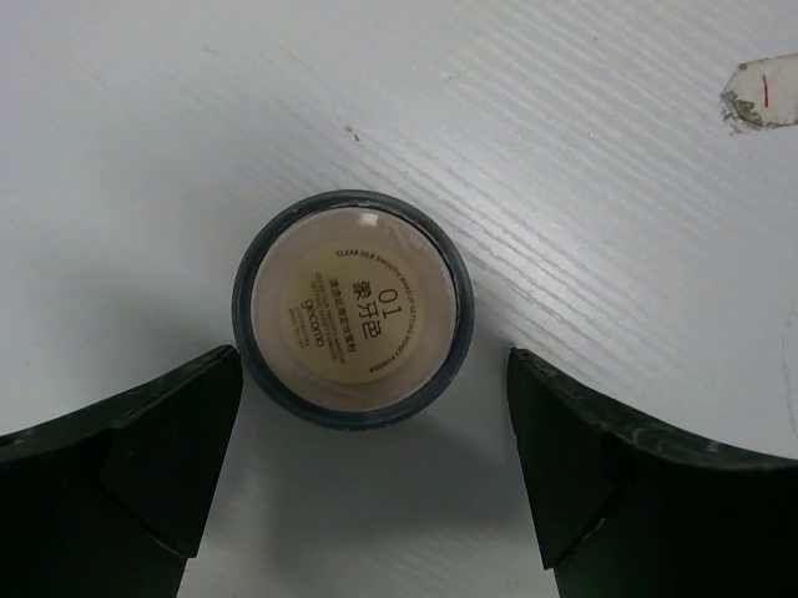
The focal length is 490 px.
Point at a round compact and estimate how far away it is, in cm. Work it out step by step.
Position in the image: (353, 298)
Edges: (232, 310), (473, 310)
Span in pixels = 473 - 232 = 241 px
Physical span ≈ 6.4 cm
Depth = focal length * physical span / span in pixels = 490 * 6.4 / 241 = 13.0 cm
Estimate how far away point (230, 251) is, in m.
0.15
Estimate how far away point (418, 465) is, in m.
0.15
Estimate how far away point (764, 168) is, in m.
0.14
